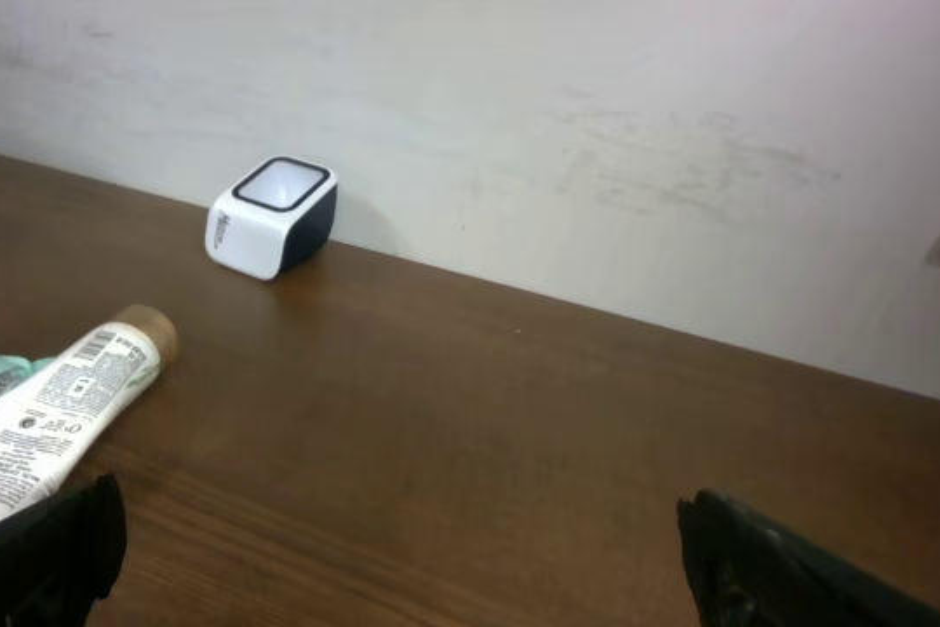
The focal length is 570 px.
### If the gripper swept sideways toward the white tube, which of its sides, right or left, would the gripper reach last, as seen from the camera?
left

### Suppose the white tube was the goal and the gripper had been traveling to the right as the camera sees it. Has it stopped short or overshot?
overshot

